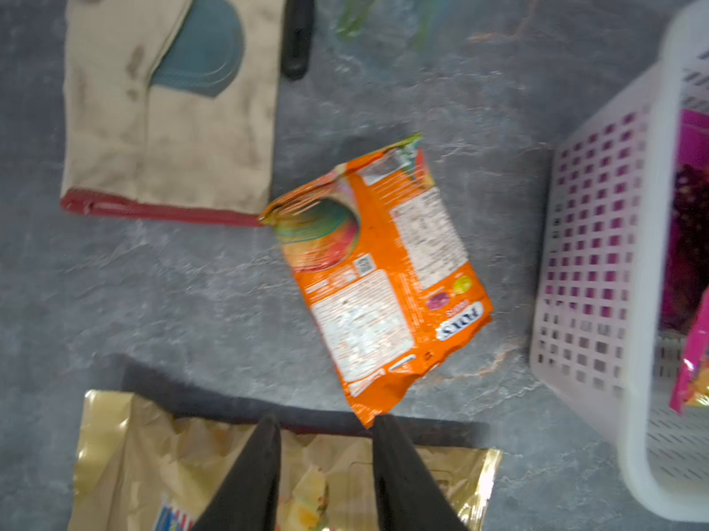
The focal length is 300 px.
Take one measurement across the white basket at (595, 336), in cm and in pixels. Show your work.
Actual size: about 22.9 cm
Opposite edges: (637, 78), (637, 499)
Size in the image = 499 - 78 = 421 px
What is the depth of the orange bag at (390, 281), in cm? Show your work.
Actual size: about 16.3 cm
Opposite edges: (335, 167), (432, 368)
Size in the image = sqrt((432 - 335)^2 + (368 - 167)^2) = 223 px
Distance from the camera = focal length * actual size / size in the image = 300 * 16.3 / 223 = 21.9 cm
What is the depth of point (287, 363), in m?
0.228
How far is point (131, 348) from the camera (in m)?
0.209
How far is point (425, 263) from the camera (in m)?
0.216
